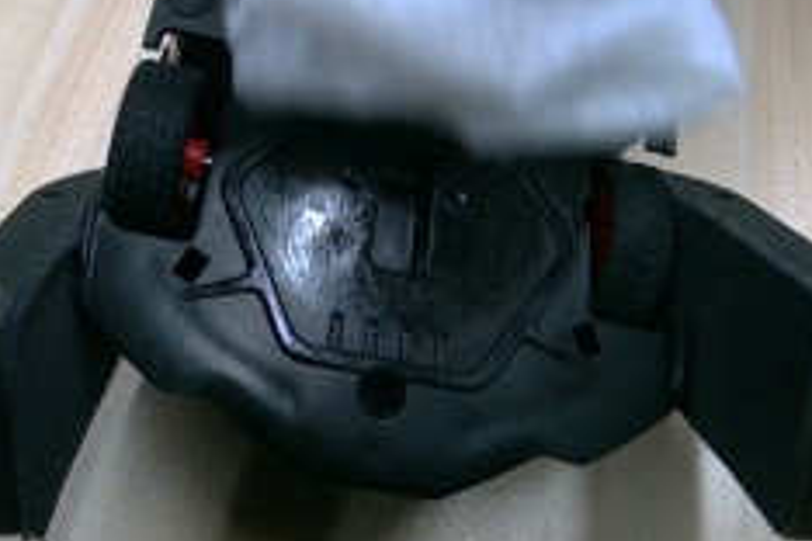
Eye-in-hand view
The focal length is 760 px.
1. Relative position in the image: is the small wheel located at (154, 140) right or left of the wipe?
left
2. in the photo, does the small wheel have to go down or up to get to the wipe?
up
